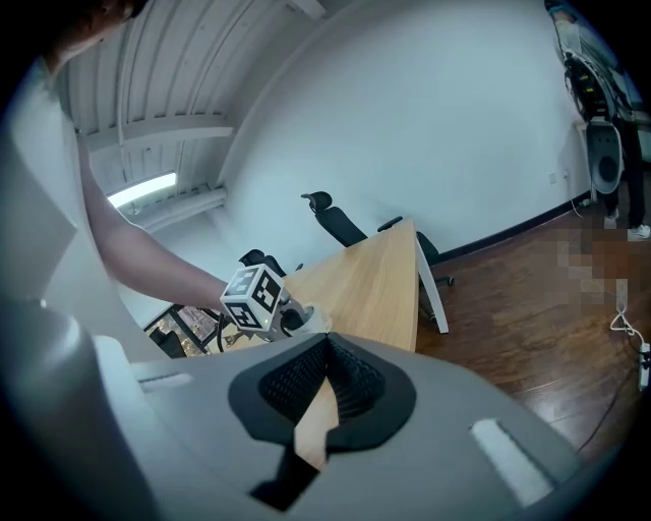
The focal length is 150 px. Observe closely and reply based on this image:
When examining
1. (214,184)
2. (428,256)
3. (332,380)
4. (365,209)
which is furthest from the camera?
(214,184)

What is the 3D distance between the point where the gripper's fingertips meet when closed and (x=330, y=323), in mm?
246

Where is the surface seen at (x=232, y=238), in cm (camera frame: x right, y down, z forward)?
(-177.2, -37.4, 262.5)

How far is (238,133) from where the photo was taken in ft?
5.001

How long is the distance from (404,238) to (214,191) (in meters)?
2.995

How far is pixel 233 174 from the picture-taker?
80.22 inches

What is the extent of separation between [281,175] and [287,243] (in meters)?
0.947

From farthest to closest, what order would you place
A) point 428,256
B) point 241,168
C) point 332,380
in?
point 241,168 → point 428,256 → point 332,380

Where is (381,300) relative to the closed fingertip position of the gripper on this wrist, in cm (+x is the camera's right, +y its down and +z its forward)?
(12.4, 3.6, 20.1)

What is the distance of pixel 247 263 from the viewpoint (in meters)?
1.655

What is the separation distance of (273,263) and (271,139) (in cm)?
146.1

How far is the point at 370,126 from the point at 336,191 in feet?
2.263

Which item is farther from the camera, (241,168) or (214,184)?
(214,184)

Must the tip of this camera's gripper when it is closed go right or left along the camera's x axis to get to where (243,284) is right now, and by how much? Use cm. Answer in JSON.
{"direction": "left", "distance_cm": 12.0}

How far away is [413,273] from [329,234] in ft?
5.057

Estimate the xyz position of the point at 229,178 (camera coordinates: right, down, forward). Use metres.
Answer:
(-1.606, -1.323, 2.131)

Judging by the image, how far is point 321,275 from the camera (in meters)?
0.716

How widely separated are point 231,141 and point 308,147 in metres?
1.245

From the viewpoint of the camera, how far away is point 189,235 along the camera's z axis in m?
2.314

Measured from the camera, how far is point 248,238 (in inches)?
103.25

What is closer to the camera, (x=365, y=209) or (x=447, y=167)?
(x=447, y=167)

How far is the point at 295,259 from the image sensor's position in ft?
7.579

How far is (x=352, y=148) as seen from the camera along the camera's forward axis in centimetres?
120.8

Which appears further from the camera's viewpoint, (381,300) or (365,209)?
(365,209)

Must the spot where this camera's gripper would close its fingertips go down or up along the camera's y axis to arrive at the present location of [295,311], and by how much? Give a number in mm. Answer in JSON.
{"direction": "down", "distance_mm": 60}

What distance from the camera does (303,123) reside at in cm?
125.2

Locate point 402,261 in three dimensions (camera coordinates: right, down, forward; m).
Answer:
(0.206, 0.007, 0.393)
